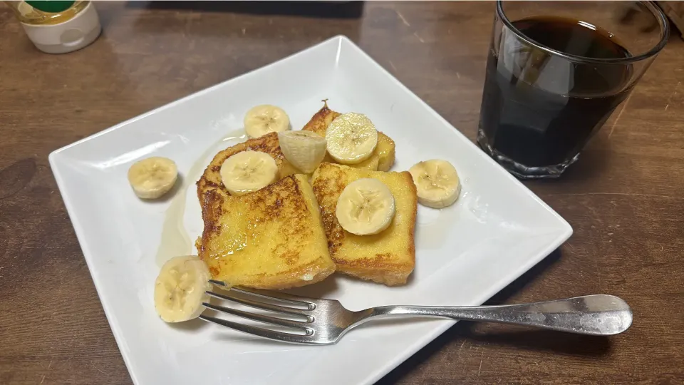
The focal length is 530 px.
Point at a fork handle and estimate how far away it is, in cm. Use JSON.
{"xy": [534, 314], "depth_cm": 22.2}
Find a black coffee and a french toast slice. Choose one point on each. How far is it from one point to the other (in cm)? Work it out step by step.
Black coffee: at (551, 91), depth: about 25.6 cm
French toast slice: at (266, 237), depth: about 24.6 cm
Gap across the image: about 15.3 cm
Depth gap = 25.6 - 24.6 = 1.0 cm
Distance = sqrt(gap across the image^2 + depth gap^2) = sqrt(15.3^2 + 1.0^2) = 15.3 cm
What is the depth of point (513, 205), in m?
0.266
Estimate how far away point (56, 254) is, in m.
0.270
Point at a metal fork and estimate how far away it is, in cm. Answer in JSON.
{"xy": [342, 319], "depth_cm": 23.0}
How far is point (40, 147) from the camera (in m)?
0.322
